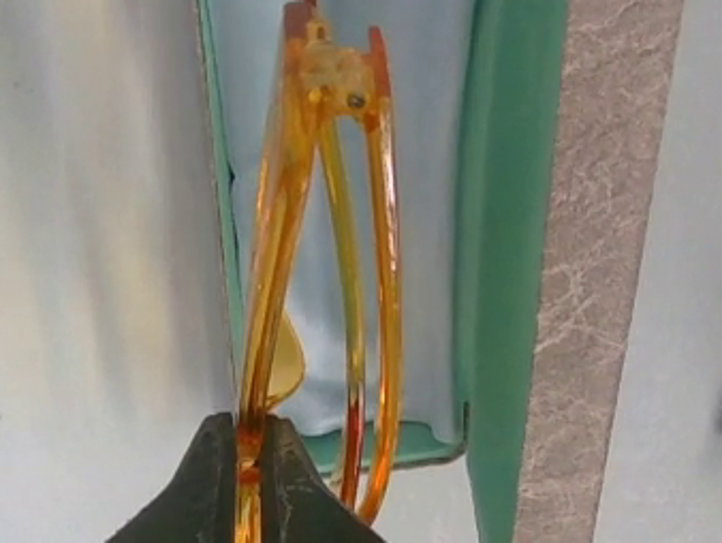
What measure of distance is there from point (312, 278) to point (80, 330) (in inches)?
2.69

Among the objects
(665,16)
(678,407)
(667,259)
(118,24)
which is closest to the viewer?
(665,16)

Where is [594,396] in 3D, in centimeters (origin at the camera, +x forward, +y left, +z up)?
(15.6, -4.2, -2.3)

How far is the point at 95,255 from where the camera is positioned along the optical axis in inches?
8.45

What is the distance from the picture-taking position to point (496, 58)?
7.60 inches

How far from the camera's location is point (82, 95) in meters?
0.196

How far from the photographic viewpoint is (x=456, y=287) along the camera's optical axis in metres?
0.233

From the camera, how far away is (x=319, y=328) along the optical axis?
216 millimetres

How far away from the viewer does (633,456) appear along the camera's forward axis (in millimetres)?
274

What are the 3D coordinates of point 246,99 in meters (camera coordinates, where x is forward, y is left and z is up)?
(0.202, 0.028, 0.041)

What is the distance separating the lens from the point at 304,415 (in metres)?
0.234

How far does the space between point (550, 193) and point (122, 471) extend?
0.165 metres

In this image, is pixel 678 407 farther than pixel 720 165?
Yes

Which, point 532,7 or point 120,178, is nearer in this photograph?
point 532,7

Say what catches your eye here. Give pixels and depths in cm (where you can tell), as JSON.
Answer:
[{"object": "sunglasses", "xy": [285, 206]}, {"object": "open grey-beige case", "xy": [594, 187], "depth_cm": 13.9}, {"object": "pale blue cloth", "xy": [424, 35], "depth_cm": 20.3}]

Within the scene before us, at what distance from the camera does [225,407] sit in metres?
0.242

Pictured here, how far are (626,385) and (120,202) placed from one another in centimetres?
15.9
